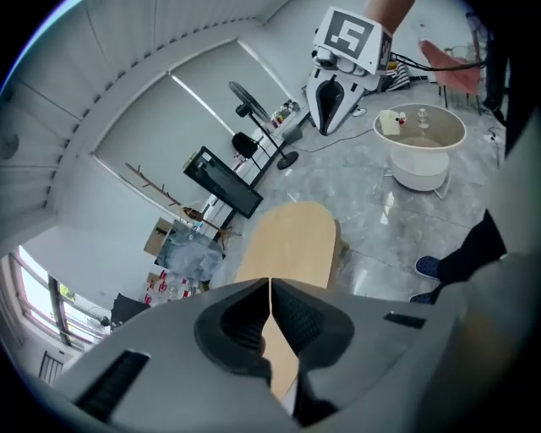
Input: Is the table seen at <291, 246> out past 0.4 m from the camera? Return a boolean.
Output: True
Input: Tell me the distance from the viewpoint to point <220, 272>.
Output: The estimated depth of point <220, 272> from the camera is 1.65 m.
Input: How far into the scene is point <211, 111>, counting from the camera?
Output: In camera coordinates, point <211, 111> has a depth of 1.78 m.
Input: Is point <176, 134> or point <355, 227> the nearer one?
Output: When point <176, 134> and point <355, 227> are compared by distance to the camera, the closer is point <355, 227>.
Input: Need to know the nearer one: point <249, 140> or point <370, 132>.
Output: Between point <249, 140> and point <370, 132>, the one that comes first in depth is point <370, 132>.
